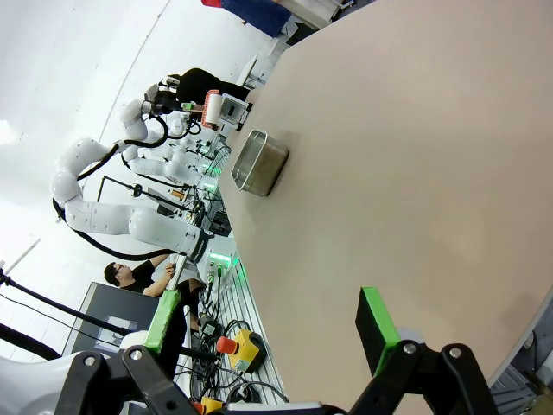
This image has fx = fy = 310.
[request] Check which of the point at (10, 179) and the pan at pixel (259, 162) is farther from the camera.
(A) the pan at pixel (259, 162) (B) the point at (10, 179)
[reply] (B)
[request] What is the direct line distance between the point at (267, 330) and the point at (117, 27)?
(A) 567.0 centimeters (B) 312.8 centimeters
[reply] (A)
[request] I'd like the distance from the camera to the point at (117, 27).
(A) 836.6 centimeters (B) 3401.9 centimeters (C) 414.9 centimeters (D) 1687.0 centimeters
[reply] (C)
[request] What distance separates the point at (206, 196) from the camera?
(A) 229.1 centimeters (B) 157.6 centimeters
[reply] (A)
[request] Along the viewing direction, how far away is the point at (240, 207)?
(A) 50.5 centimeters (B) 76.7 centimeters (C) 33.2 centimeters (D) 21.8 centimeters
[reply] (B)
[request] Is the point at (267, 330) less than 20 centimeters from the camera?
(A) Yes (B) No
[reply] (B)
